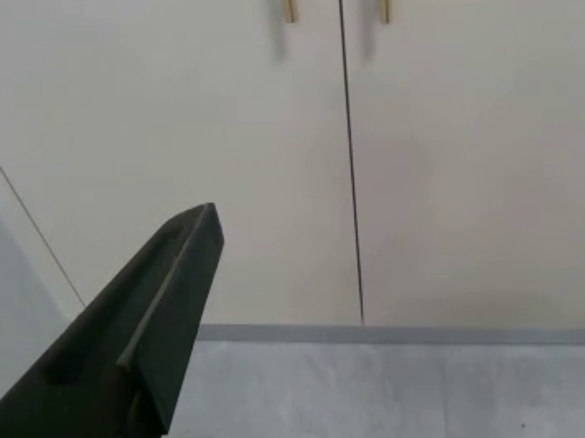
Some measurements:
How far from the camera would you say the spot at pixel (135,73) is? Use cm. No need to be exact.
56

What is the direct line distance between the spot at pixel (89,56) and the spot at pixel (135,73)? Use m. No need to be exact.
0.04

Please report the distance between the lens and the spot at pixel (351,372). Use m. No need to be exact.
0.83

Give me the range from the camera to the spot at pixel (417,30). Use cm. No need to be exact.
47

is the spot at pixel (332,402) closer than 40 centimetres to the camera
Nope.

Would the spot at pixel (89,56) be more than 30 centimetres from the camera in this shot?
Yep.

